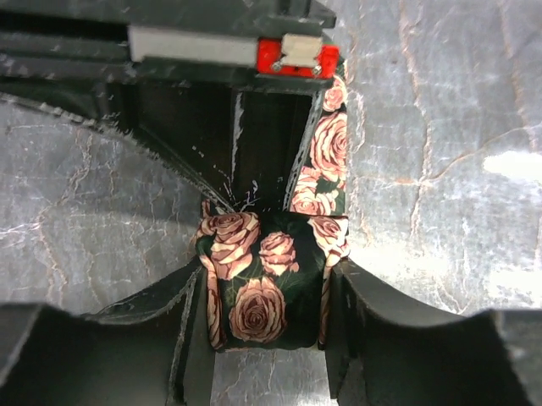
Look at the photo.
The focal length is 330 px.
depth from camera for the point at (141, 42)
No need to be exact.
76mm

Is the camera more than 60mm away from the point at (181, 46)? Reply YES or NO.
YES

Estimate depth: the point at (213, 138). No need to be exact.
108mm

Find the difference in distance from the camera, the point at (121, 178) versus the point at (315, 22). No need to be exact.
93mm

What's the camera depth reading for the point at (444, 246)? No need to be exact.
175mm

How much is the distance from the point at (141, 42) to the point at (444, 246)? No need to be exact.
167mm

How far does the point at (146, 58) lie from the point of view of this shot? No need to be exact.
78mm

The point at (146, 58) is how far from the point at (213, 138)? No need to be exact.
34mm

